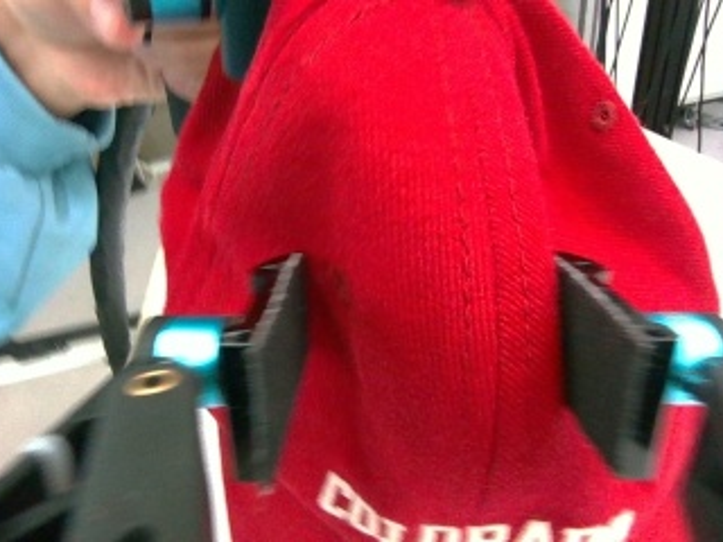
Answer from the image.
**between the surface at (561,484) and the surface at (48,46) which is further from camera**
The surface at (48,46).

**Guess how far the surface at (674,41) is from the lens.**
Around 1.23 m.

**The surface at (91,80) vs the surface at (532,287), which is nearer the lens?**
The surface at (532,287).

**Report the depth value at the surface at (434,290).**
Around 0.09 m.

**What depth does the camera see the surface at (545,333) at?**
Around 0.08 m.

